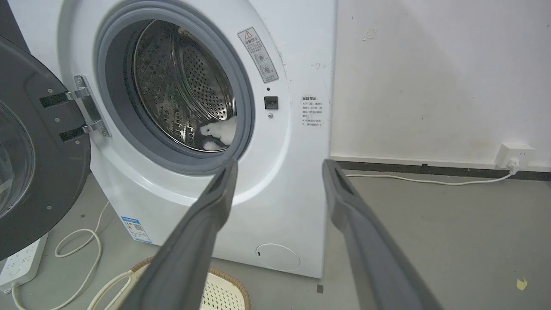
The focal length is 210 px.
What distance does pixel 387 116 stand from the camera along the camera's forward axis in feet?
2.67

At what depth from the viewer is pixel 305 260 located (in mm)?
506

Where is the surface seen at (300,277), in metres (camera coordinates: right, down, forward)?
(0.072, 0.338, 0.569)

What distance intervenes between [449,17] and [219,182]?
89.3cm

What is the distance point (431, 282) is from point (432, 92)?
2.001 feet

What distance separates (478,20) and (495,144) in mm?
454

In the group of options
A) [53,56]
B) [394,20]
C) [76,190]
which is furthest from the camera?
[394,20]

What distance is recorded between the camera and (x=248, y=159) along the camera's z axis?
41.8 centimetres

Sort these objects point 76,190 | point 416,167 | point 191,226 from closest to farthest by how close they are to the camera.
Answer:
1. point 191,226
2. point 76,190
3. point 416,167

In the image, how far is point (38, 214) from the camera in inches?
16.36

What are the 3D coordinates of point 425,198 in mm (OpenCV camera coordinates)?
(560, 168, 767)

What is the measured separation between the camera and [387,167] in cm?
90.4

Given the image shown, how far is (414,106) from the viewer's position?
2.529 feet

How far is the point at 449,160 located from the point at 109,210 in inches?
55.77

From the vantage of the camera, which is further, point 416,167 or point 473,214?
point 416,167

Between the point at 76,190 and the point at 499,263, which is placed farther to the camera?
the point at 499,263

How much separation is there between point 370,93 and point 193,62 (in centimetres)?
63.9

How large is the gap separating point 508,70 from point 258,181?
88.9cm

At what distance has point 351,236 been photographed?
3.05 inches

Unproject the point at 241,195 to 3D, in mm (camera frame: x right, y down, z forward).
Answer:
(-73, 92, 464)

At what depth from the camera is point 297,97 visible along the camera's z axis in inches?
12.27

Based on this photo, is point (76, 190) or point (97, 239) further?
point (97, 239)

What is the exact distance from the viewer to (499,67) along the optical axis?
64.7 cm
